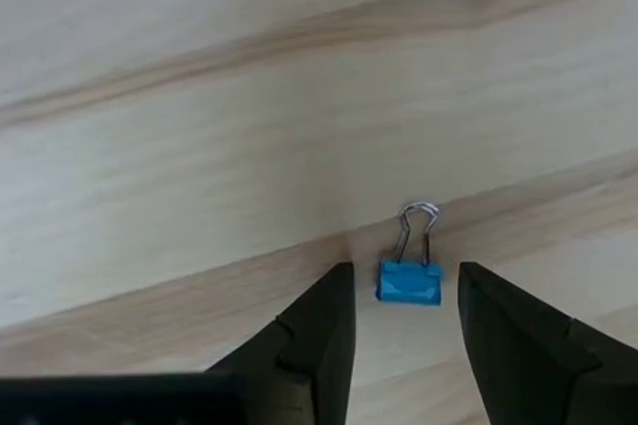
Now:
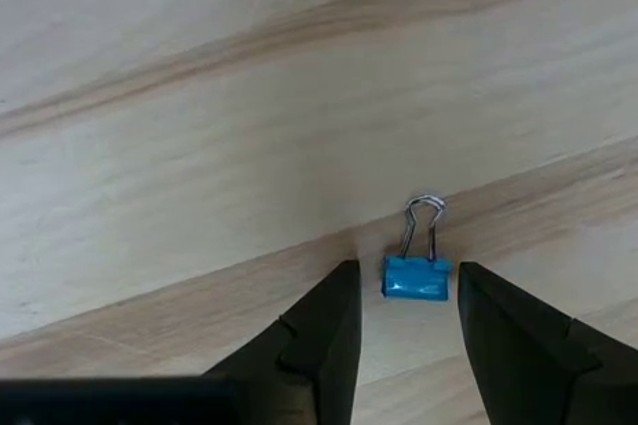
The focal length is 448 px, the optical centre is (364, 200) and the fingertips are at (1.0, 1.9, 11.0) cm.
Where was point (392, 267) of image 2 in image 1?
[387, 271]
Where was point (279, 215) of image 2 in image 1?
[275, 216]
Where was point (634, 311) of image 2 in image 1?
[616, 322]
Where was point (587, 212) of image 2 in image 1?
[574, 225]
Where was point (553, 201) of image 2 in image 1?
[541, 213]
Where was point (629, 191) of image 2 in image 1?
[614, 205]
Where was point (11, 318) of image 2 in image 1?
out of view
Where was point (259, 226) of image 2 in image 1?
[255, 226]
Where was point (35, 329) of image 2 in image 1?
[22, 322]
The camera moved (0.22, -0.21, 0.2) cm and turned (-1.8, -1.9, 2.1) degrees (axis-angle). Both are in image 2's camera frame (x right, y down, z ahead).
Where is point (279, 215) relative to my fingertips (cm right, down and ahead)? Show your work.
Match in image 1: (275, 216)
Lens distortion: small
Without the rotation = (275, 216) rotated by (1.8, 1.9, -2.1) degrees = (291, 205)
Parallax in x = 291 - 279 = 12 px
Pixels from centre = 291 - 364 = -73 px
Depth = (focal length * move right - pixels from centre * move ahead) / parallax = (448 * 0.22 - (-73) * 0.2) / 12 = (98.56 - (-14.6)) / 12 = 113.16 / 12 = 9.4 cm
Right of the camera = (x - centre x) * depth / focal length = (279 - 364) * 9.4 / 448 = -1.8 cm
Down from the camera = (y - centre y) * depth / focal length = (215 - 200) * 9.4 / 448 = 0.3 cm
Offset = (right, down, depth) - fingertips = (-1.8, 0.3, 9.4) - (1.0, 1.9, 11.0) = (-2.8, -1.6, -1.6) cm
Between the fingers? no
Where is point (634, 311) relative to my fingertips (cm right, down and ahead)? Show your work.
Match in image 1: (616, 322)
Lens distortion: small
Without the rotation = (616, 322) rotated by (1.8, 1.9, -2.1) degrees = (638, 300)
Parallax in y = 300 - 311 = -11 px
Pixels from centre = 300 - 200 = 100 px
Depth = (focal length * move down - pixels from centre * move ahead) / parallax = (448 * (-0.21) - 100 * 0.2) / (-11) = (-94.08 - 20) / (-11) = -114.08 / (-11) = 10.4 cm
Right of the camera = (x - centre x) * depth / focal length = (634 - 364) * 10.4 / 448 = 6.3 cm
Down from the camera = (y - centre y) * depth / focal length = (311 - 200) * 10.4 / 448 = 2.6 cm
Offset = (right, down, depth) - fingertips = (6.3, 2.6, 10.4) - (1.0, 1.9, 11.0) = (5.3, 0.7, -0.6) cm
Between the fingers? no
